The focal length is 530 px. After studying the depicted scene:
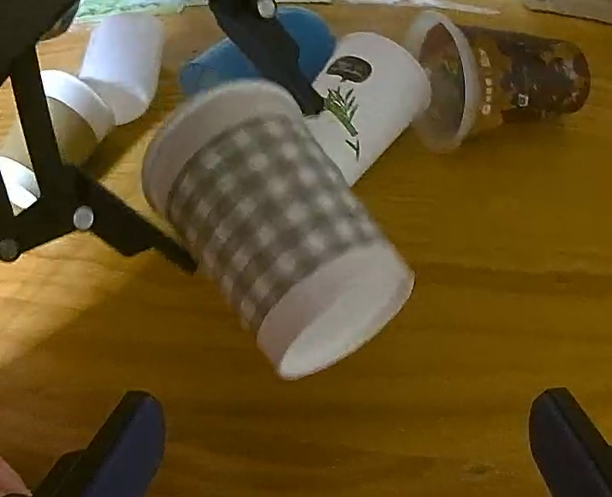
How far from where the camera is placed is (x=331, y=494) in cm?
22.3

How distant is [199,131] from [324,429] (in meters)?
0.151

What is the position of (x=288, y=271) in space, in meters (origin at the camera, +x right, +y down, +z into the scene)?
(-0.005, 0.006, 0.148)

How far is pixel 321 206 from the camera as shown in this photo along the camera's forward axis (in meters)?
0.155

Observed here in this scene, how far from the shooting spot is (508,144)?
13.06 inches

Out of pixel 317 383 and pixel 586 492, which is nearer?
pixel 586 492

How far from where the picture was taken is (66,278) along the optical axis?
0.310 m

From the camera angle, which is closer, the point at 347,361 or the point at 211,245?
the point at 211,245

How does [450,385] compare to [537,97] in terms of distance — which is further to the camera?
[537,97]

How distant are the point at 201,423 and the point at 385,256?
0.486ft

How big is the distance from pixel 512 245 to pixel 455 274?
0.131ft

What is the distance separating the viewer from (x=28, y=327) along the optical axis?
292mm

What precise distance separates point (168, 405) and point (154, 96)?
22.7 cm

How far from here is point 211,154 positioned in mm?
162

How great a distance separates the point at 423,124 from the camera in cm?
33.0

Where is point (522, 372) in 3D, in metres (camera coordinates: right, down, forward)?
(0.108, 0.062, 0.244)

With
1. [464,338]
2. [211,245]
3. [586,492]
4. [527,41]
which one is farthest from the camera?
[527,41]

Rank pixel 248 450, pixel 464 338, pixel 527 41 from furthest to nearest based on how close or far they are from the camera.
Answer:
pixel 527 41, pixel 464 338, pixel 248 450

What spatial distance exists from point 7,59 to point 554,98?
31.6cm

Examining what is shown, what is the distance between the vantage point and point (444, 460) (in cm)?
22.5

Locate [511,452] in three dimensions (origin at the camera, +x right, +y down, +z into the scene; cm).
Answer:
(9.5, 9.6, 22.2)

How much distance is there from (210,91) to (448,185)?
0.190m

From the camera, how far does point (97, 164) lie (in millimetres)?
363
